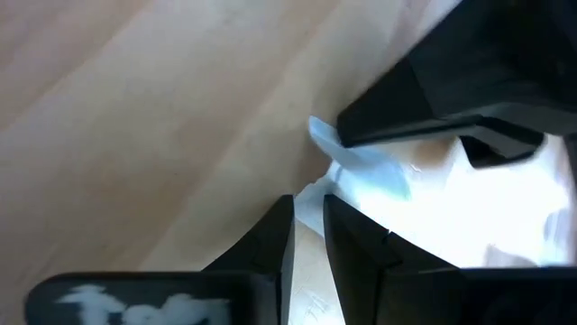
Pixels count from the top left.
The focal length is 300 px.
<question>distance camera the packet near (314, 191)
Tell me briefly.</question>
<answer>Maybe 0.117 m.</answer>
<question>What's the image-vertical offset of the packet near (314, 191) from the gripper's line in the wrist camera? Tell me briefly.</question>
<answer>Estimate: 0.004 m up.</answer>
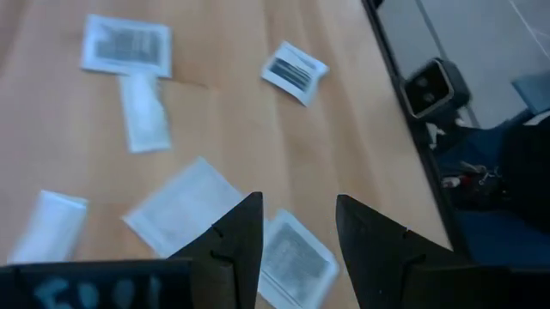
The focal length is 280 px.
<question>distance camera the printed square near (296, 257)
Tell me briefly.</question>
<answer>Maybe 0.179 m.</answer>
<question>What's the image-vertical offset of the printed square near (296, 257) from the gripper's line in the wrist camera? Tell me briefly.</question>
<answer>Estimate: 0.066 m down.</answer>
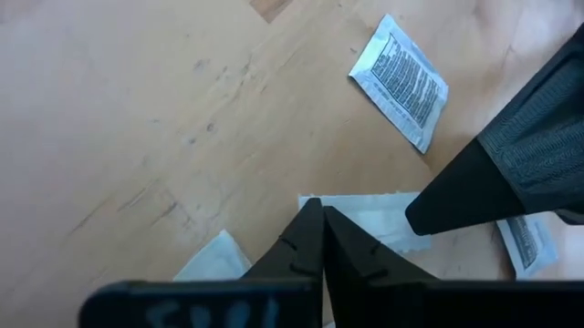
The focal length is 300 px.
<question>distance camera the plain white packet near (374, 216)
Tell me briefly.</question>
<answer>Maybe 0.126 m.</answer>
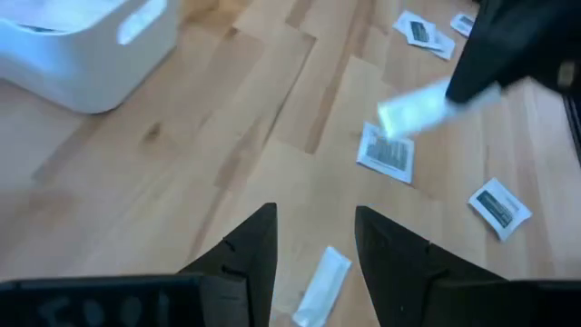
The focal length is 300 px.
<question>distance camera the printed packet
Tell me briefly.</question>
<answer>Maybe 0.286 m.</answer>
